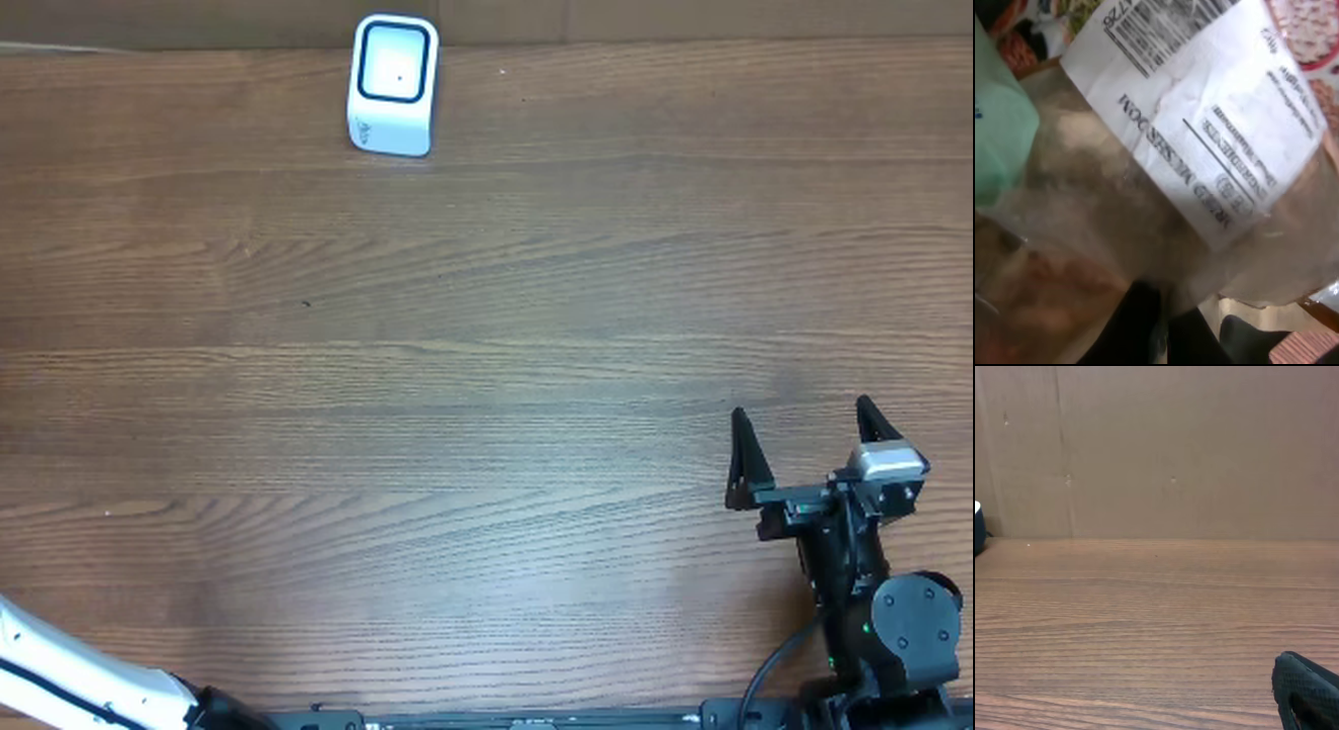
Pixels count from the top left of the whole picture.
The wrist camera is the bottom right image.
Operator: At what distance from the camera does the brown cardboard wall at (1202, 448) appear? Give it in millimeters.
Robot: 574 millimeters.
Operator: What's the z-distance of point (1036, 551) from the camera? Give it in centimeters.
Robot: I'd estimate 58.1 centimeters.
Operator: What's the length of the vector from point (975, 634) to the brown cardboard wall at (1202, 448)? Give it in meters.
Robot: My estimate is 0.451 meters.
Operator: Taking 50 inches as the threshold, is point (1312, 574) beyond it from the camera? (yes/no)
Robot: No.
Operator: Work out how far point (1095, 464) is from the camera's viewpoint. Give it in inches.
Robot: Somewhere near 22.9 inches.
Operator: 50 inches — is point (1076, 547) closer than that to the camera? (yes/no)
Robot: Yes.
